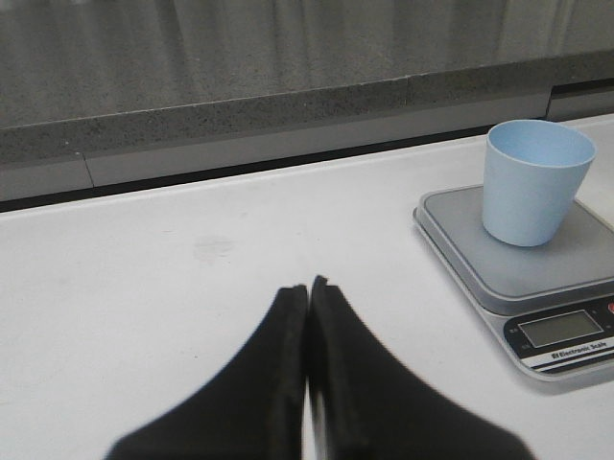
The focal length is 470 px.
Is the spot at pixel (547, 107) at a shallower depth than the spot at pixel (373, 218)?
No
what is distance of the spot at pixel (149, 324) to the camera
Report lengths in inches. Digits only.
15.0
Can you tell me which is farther away, the spot at pixel (279, 325) or the spot at pixel (412, 347)?
spot at pixel (412, 347)
Need to know the nearer one: the spot at pixel (491, 110) or the spot at pixel (205, 194).
spot at pixel (205, 194)
